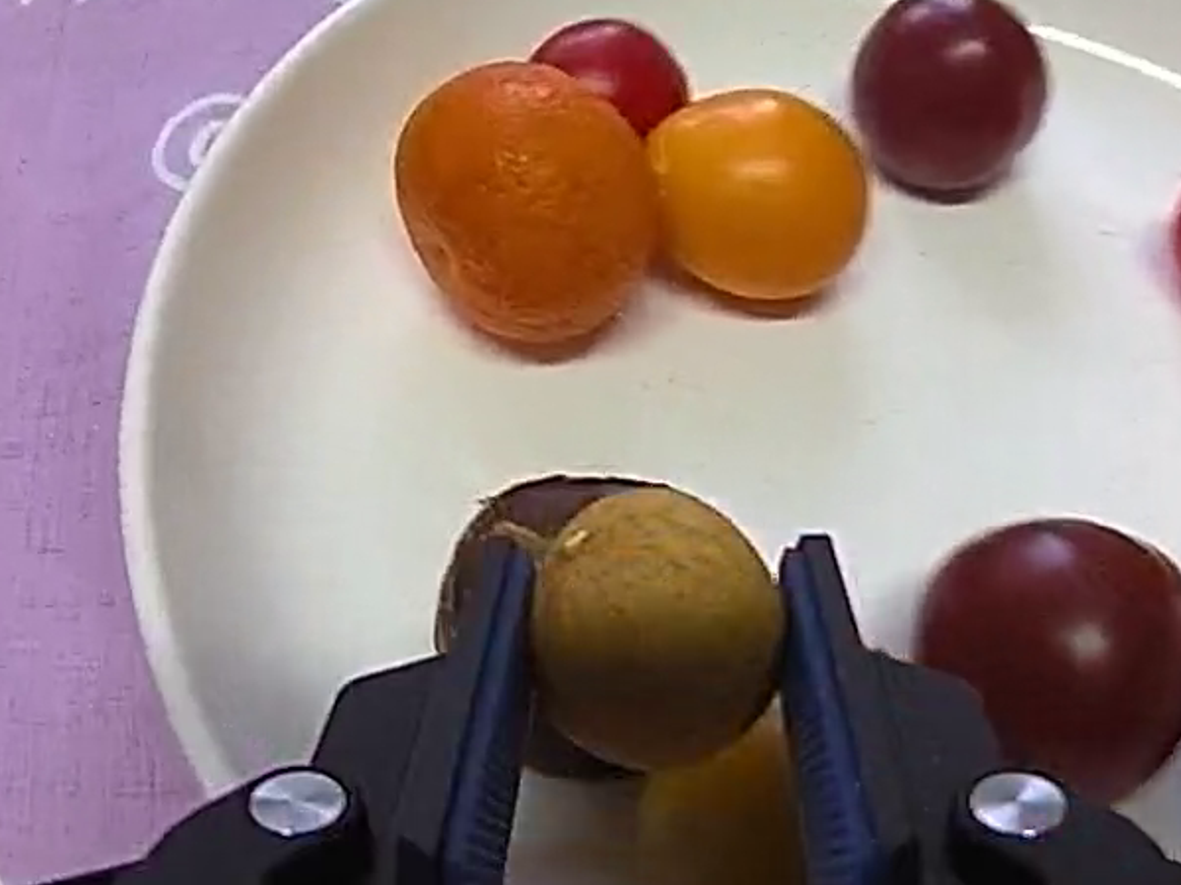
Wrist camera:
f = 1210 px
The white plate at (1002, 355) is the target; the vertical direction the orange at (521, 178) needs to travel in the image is down.
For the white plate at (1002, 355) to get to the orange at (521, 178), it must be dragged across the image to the left.
